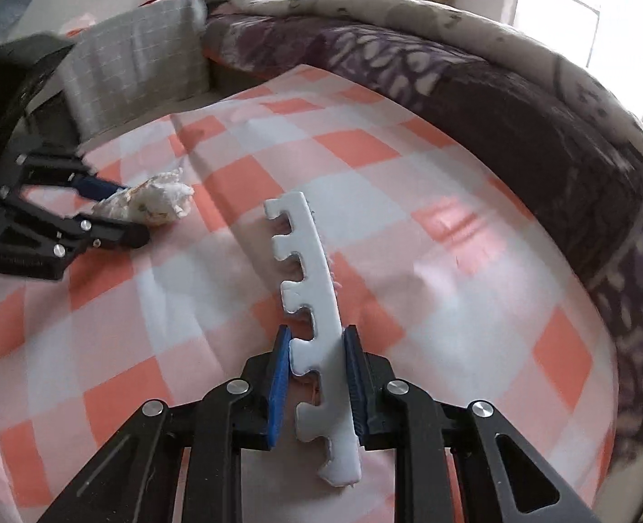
pixel (246, 423) z-depth (cm):
6.4
point-to-point distance pixel (123, 389)–pixel (427, 49) (cm):
46.3
pixel (427, 49) distance from lens (cm):
27.8
pixel (199, 171) depth beyond pixel (149, 292) (cm):
6.2
how much farther pixel (506, 125) is than pixel (123, 389) (cm):
10.8
